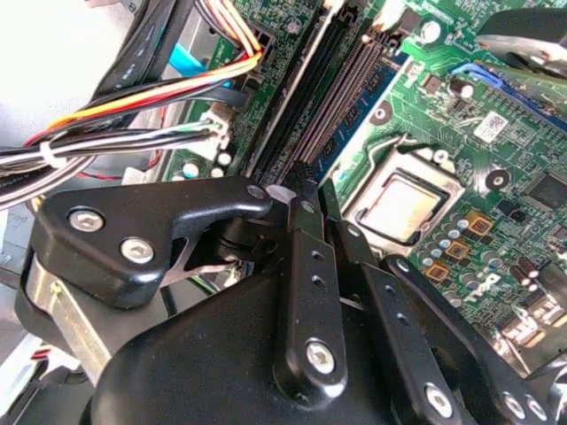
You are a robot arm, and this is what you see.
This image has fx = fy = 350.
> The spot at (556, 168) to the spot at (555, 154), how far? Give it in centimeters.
0.8cm
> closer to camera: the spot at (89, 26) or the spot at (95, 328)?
The spot at (95, 328)
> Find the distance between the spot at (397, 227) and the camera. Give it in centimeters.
19.3cm
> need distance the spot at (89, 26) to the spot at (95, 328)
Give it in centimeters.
15.5cm
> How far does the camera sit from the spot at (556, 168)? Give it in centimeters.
17.9cm
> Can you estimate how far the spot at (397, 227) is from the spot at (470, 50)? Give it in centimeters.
9.1cm
